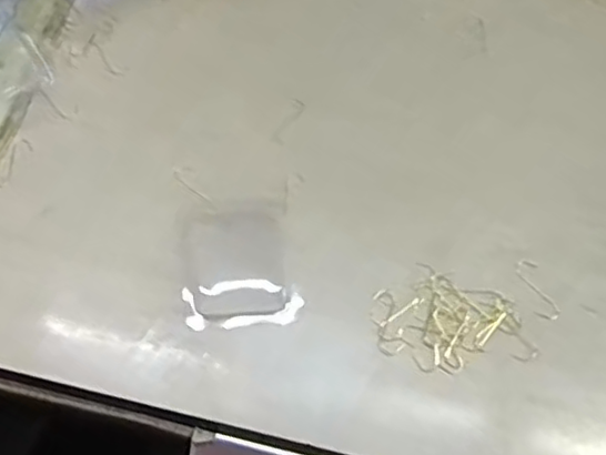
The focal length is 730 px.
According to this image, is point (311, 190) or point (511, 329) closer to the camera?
point (511, 329)

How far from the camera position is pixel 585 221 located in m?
0.516

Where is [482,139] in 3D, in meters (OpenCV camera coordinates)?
(0.128, -0.063, 0.548)

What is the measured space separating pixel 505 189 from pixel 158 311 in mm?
254

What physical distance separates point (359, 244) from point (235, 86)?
0.155m

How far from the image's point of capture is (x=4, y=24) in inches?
22.10

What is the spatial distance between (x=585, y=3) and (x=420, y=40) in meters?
0.145

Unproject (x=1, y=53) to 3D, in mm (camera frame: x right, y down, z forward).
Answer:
(-230, -132, 547)

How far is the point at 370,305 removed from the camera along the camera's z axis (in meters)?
0.464

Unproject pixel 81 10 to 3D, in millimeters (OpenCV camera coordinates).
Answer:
(-177, -172, 579)

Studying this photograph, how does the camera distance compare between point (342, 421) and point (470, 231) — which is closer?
point (342, 421)

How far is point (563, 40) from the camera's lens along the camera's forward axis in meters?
0.605

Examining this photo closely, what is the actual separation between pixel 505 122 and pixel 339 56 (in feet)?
0.440

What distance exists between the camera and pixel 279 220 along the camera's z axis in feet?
1.619

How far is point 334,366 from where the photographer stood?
441 millimetres

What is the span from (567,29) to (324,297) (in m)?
0.316

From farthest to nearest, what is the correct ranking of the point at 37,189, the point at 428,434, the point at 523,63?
the point at 523,63 > the point at 37,189 > the point at 428,434

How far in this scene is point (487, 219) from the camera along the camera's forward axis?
510mm

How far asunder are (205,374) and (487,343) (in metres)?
0.174

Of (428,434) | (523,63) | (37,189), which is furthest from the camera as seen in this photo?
(523,63)

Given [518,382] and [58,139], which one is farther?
[58,139]

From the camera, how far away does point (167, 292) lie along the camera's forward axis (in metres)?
0.457

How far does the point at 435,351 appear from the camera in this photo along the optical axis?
17.72 inches
